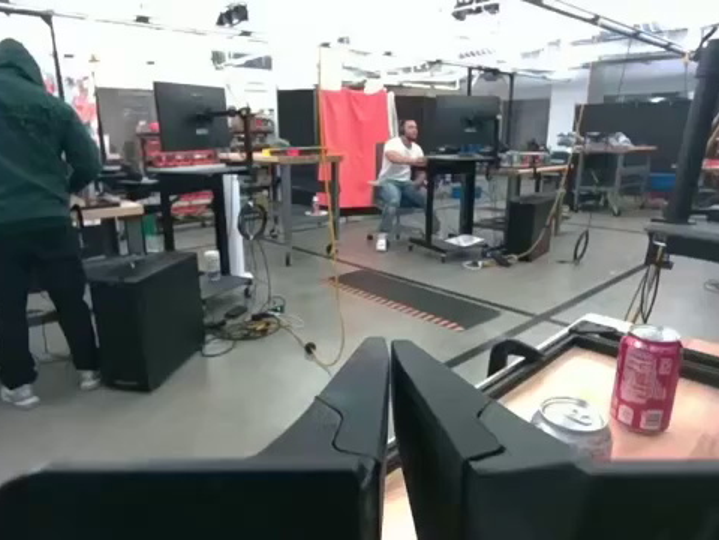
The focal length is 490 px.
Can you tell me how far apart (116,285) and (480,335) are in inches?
83.23

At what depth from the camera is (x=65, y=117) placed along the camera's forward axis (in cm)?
196.2

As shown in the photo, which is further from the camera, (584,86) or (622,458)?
(584,86)

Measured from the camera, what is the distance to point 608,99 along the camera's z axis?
216.35 inches

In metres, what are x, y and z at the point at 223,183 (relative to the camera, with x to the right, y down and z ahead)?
(-0.972, -0.614, 3.447)

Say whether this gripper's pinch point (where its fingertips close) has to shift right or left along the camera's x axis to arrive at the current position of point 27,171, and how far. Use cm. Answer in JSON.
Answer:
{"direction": "left", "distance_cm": 133.0}

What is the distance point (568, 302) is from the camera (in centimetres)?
363.3

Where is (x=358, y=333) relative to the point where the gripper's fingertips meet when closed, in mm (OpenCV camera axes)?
(-15, 390, 3011)

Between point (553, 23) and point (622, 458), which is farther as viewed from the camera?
point (553, 23)

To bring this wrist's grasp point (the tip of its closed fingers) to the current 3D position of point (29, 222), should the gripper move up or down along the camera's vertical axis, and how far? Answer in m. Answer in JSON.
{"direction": "up", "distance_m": 0.212}

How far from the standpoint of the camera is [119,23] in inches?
160.42

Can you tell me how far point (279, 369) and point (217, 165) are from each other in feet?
4.848

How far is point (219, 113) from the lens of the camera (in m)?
3.189

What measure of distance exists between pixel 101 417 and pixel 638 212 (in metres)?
6.165

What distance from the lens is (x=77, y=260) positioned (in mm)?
2135

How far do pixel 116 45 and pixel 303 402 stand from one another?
3.603m

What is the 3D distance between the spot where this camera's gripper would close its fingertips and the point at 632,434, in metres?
0.609

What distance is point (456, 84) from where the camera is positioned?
559.0 centimetres

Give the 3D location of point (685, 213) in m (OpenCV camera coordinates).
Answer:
(0.748, -0.129, 1.131)

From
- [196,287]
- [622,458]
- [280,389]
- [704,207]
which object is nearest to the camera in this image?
[622,458]

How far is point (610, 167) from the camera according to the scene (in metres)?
5.768

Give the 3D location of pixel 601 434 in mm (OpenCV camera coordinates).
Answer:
(199, 135, 402)

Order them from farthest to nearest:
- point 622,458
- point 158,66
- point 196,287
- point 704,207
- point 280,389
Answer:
1. point 158,66
2. point 196,287
3. point 280,389
4. point 704,207
5. point 622,458

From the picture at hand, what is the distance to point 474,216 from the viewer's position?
17.625 ft

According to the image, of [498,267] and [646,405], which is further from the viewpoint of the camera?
[498,267]

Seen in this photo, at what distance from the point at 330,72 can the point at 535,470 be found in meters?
5.926

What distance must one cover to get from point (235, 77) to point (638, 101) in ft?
14.420
